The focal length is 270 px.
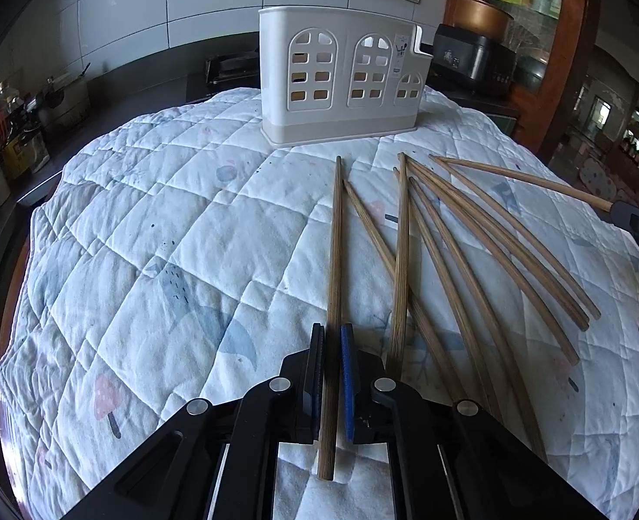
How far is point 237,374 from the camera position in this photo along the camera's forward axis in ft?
0.38

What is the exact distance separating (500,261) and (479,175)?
0.13 m

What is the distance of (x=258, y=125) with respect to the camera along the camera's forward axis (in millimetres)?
284

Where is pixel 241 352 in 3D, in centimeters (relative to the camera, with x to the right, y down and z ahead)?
(-3.9, 4.5, 12.3)

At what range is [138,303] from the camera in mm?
136

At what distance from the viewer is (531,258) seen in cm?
16.5

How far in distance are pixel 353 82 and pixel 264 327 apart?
0.23m

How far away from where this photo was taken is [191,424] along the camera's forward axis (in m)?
0.06

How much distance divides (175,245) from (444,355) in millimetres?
178

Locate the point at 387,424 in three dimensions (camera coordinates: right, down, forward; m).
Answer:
(0.019, 0.047, 0.065)

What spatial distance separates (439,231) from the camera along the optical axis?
0.18m

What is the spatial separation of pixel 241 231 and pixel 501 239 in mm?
198

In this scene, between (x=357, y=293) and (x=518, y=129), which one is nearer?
(x=357, y=293)

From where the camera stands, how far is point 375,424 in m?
0.07

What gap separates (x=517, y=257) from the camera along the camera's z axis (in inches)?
6.68

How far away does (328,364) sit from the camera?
0.12 m

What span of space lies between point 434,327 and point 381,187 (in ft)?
0.41

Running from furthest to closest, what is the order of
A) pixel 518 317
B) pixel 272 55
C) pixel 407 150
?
pixel 407 150 > pixel 272 55 > pixel 518 317

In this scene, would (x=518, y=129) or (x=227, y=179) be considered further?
(x=518, y=129)

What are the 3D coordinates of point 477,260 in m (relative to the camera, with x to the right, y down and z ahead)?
(0.112, 0.000, 0.167)

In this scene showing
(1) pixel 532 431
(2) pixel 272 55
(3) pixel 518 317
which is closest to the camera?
(1) pixel 532 431

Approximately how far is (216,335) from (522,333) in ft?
0.60

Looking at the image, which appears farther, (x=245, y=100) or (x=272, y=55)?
(x=245, y=100)
